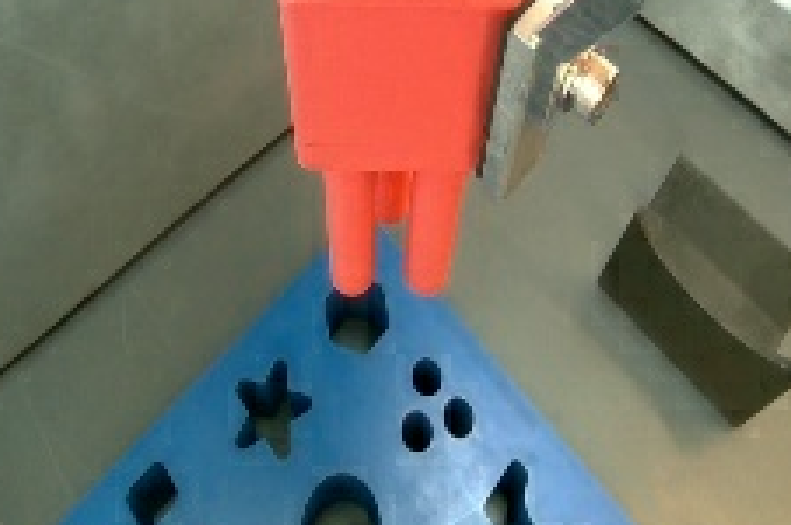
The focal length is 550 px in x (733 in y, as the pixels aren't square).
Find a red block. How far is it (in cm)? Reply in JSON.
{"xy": [397, 5], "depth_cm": 11.6}
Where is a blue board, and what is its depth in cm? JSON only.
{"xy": [355, 491], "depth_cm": 33.3}
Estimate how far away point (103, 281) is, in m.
0.408
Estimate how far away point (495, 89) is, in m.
0.129
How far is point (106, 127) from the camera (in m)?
0.402
